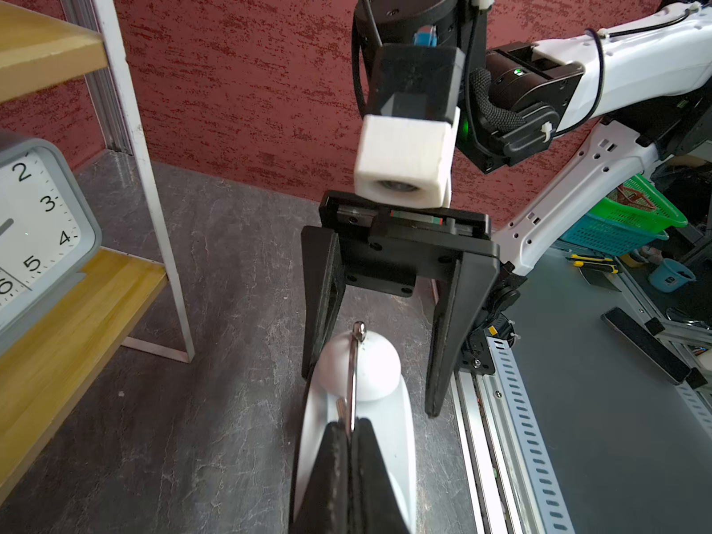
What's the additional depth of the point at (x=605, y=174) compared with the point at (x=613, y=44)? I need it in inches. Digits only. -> 4.2
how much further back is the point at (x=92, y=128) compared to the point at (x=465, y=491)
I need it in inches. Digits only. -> 9.7
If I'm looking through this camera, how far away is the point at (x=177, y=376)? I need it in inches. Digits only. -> 14.6
